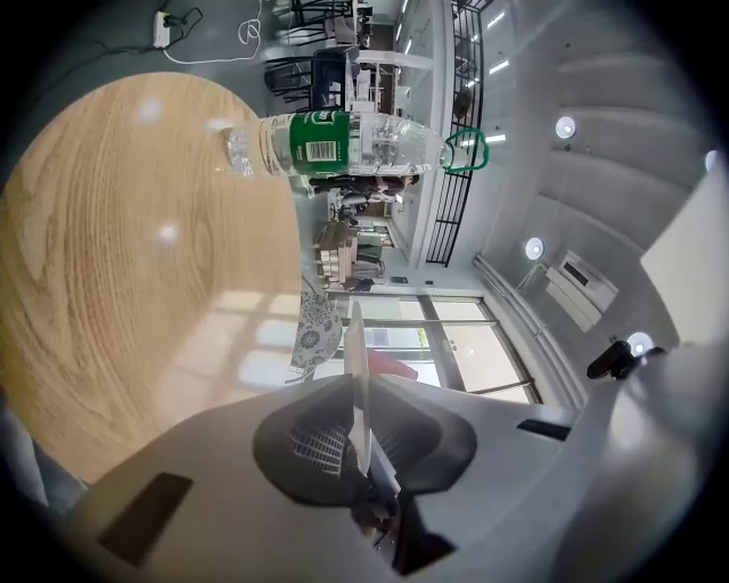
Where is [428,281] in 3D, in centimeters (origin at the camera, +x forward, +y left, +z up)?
(406.5, -167.8, 27.7)

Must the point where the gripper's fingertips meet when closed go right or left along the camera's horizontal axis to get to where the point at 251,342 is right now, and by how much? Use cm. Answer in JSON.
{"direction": "left", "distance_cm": 19.3}

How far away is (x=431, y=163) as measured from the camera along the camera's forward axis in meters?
0.18

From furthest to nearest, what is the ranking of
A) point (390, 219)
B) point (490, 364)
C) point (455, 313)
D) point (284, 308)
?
point (390, 219) → point (455, 313) → point (490, 364) → point (284, 308)

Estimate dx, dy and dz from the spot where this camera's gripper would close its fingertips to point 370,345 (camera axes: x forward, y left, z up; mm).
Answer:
(2954, -175, -910)

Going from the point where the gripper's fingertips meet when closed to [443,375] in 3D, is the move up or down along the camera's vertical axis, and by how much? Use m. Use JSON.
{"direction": "down", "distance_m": 1.314}

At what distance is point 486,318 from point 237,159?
184.60 inches

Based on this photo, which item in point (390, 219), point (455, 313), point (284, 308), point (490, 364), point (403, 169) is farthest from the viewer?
point (390, 219)

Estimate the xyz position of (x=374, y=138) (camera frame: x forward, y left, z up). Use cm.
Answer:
(15.1, -1.5, 17.1)

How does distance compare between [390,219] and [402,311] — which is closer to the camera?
[402,311]

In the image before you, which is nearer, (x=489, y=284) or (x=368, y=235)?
(x=489, y=284)

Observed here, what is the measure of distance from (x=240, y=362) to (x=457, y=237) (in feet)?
17.08

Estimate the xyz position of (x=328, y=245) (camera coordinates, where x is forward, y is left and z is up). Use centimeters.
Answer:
(294.6, 56.6, 84.3)

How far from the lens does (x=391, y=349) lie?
300.0cm

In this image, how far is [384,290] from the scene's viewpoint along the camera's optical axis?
13.050ft

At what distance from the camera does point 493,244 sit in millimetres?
4120

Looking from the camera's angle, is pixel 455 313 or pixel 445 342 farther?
pixel 455 313

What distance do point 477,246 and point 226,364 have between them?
5.66m

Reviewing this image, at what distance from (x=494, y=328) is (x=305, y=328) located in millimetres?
4238

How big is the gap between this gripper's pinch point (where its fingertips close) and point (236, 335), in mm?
218

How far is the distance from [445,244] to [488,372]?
3.37 metres

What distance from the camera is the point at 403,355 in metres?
2.89

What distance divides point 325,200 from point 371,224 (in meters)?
2.63

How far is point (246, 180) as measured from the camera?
202mm

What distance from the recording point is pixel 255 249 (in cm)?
26.2

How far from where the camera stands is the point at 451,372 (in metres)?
2.54

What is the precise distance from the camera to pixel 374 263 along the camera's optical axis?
3841mm
